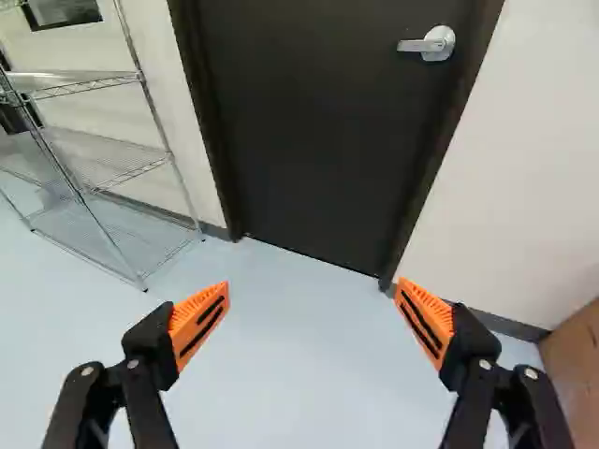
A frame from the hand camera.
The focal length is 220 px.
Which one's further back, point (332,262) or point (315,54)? point (332,262)
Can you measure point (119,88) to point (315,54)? 992 mm
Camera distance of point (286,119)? 899 mm
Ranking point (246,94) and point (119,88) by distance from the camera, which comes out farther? point (119,88)
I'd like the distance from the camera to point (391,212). 973 mm
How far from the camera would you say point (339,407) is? 806 mm
